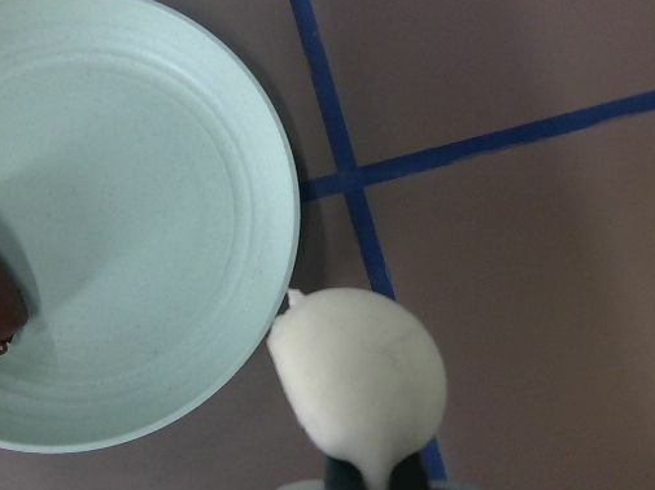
* **the spot at pixel (576, 226) distance from lens:** 293 mm
* **the spot at pixel (490, 179) z-depth:** 292 mm
* **range the spot at pixel (187, 73) to the spot at pixel (345, 319):** 167 mm
* **the spot at pixel (576, 226) ↔ the spot at pixel (490, 179) distance:** 48 mm
* **the spot at pixel (0, 252) distance from viewpoint:** 269 mm
